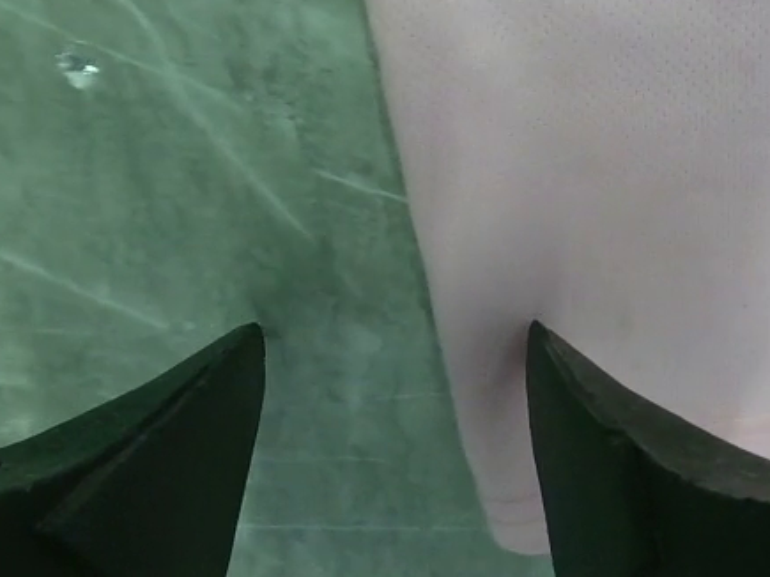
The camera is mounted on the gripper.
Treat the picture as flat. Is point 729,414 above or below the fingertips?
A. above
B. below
B

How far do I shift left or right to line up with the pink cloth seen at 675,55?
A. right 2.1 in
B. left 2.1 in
A

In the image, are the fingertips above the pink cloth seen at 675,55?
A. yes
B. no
B

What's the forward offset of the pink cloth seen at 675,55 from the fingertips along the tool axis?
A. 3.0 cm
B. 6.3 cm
A

